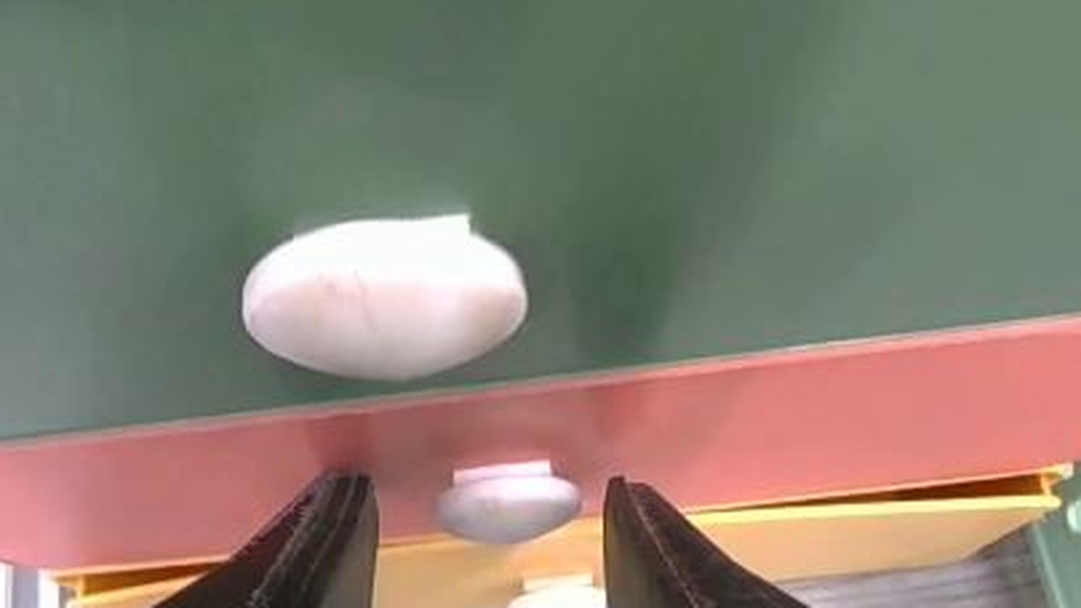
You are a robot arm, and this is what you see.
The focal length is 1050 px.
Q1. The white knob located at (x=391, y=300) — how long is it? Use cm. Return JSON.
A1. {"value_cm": 2.1}

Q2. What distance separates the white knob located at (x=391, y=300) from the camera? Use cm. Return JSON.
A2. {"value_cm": 7.7}

